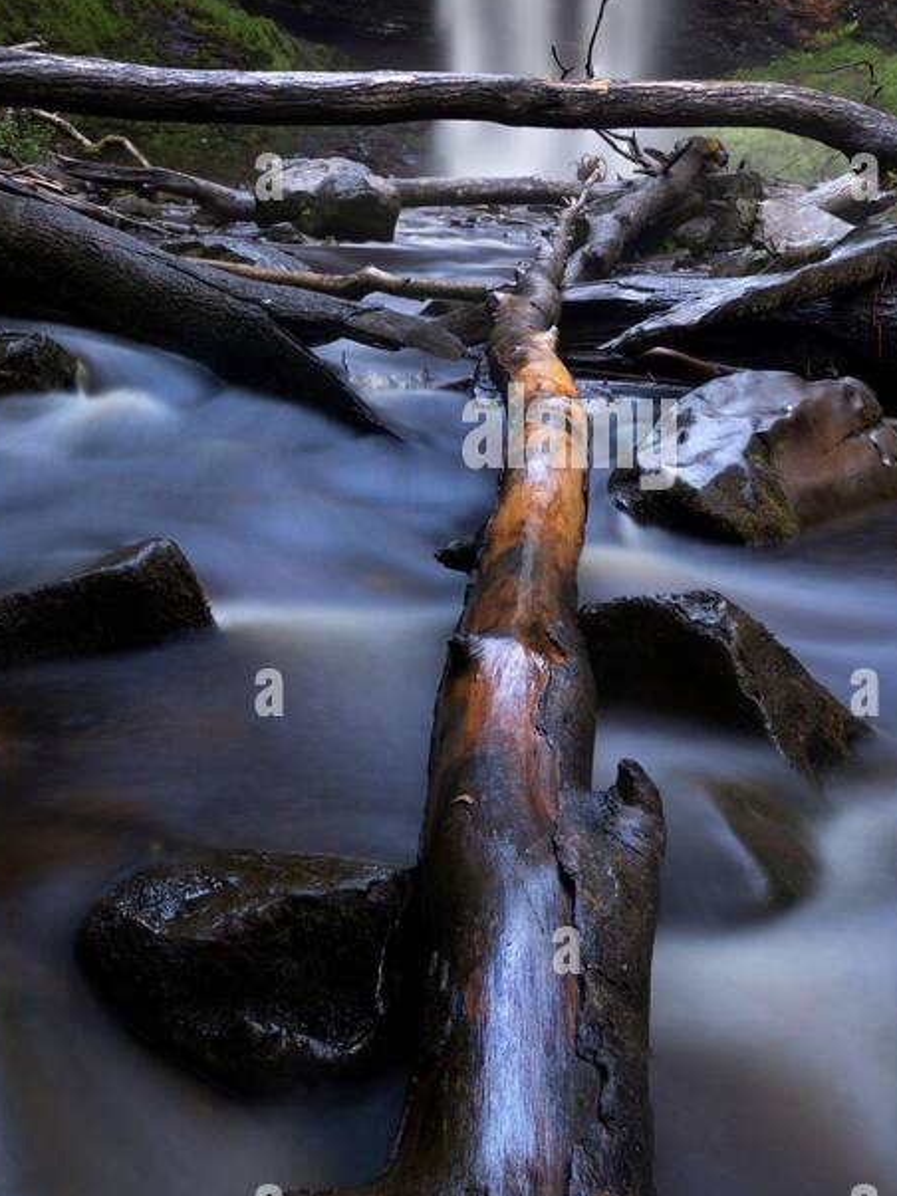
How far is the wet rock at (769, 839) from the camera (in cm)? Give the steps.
Edge pixels: (720, 779), (791, 911)
Actual size ≈ 34.5 cm
Size in the image = √((791 - 720)² + (911 - 779)²) = 150 px
Focal length ≈ 1280 px
Depth = focal length × actual size / size in the image = 1280 × 34.5 / 150 = 294.4 cm
